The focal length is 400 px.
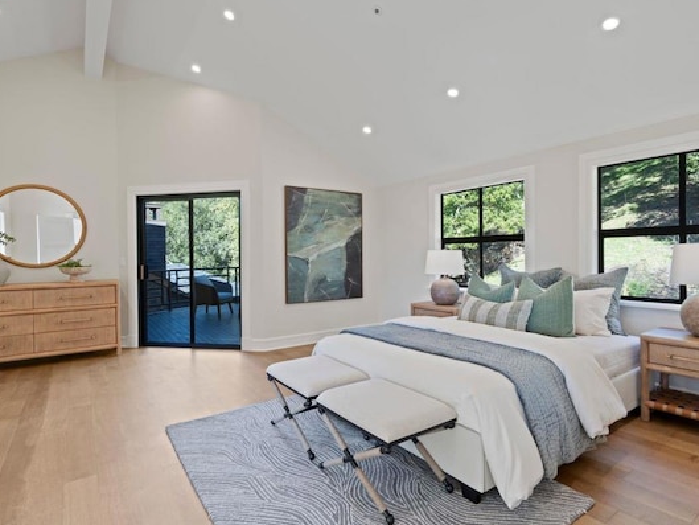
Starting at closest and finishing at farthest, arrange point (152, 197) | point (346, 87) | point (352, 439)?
point (352, 439) < point (346, 87) < point (152, 197)

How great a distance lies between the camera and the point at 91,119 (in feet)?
16.1

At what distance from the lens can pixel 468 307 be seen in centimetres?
340

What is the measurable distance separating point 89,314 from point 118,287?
407 mm

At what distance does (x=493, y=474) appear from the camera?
1835 mm

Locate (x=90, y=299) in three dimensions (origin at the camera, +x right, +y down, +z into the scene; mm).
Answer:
(-2950, 418, 4575)

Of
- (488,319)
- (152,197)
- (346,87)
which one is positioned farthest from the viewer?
(152,197)

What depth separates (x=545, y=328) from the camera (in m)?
2.94

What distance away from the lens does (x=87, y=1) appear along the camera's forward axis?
3.19 meters

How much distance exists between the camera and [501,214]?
4.52m

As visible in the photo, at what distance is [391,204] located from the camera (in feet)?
18.8

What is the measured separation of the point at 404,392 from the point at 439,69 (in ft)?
8.87

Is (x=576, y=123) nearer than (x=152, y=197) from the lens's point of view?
Yes

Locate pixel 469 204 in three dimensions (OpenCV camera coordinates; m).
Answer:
(1.46, -0.71, 4.85)

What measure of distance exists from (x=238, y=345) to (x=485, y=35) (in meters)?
4.22

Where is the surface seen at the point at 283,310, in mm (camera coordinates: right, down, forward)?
(-843, 604, 5125)

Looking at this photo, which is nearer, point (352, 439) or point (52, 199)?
point (352, 439)

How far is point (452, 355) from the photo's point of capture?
2.41m

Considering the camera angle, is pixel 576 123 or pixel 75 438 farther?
pixel 576 123

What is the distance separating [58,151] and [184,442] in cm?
406

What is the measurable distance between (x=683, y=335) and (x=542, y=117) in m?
2.03

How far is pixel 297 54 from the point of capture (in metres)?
3.85

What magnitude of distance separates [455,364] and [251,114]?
401 cm
